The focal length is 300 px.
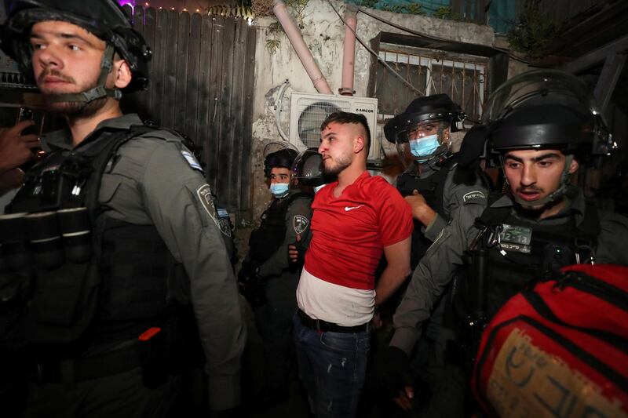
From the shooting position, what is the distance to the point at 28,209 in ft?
3.95

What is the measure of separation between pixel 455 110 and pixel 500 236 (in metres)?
1.74

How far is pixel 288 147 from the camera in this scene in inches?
183

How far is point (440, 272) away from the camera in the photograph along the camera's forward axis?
78.9 inches

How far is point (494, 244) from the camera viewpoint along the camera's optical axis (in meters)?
1.76

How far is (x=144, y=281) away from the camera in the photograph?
1349mm

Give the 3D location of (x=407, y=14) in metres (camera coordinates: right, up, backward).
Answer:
(1.62, 3.36, -5.24)

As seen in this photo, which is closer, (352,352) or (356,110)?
(352,352)

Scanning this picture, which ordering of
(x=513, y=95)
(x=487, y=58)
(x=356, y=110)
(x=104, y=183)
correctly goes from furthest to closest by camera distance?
(x=487, y=58), (x=356, y=110), (x=513, y=95), (x=104, y=183)

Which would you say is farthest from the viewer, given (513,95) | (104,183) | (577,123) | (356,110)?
(356,110)

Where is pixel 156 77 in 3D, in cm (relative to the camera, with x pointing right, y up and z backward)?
(-241, 202, -466)

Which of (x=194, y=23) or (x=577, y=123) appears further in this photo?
(x=194, y=23)

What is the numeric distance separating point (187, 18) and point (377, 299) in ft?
16.4

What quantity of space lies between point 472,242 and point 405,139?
63.8 inches

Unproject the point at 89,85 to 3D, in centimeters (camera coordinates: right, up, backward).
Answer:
(-107, 59, -144)

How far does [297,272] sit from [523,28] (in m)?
5.92

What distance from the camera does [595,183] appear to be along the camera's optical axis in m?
5.05

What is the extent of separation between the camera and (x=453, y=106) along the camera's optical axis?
3.04m

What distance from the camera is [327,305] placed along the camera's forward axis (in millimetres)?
2201

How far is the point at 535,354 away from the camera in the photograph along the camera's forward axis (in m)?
0.98

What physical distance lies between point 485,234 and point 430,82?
4606 mm

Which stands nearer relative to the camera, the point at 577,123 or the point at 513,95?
the point at 577,123

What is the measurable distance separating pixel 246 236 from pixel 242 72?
268cm
